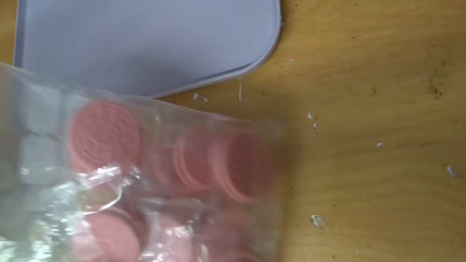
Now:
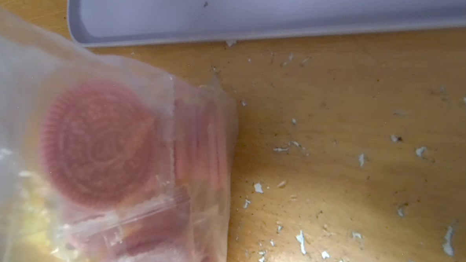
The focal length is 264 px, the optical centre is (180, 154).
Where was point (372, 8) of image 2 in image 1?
[154, 89]
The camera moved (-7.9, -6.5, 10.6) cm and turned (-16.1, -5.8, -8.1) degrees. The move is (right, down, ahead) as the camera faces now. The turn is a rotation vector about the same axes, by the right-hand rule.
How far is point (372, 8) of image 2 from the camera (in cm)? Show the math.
Match in image 1: (154, 89)
Lens distortion: small, but non-square pixels can throw off triangulation
Estimated depth ≈ 12.7 cm
